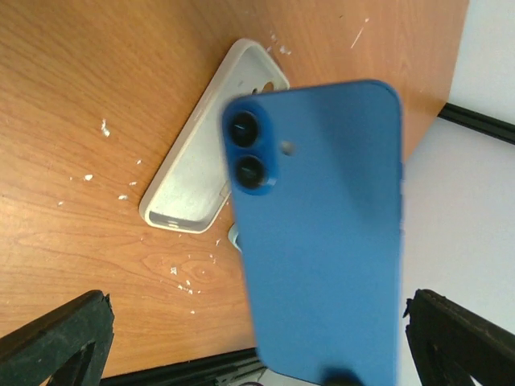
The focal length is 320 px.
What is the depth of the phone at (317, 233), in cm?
13.3
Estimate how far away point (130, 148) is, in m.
0.199
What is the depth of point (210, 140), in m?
0.242
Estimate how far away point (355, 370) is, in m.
0.147
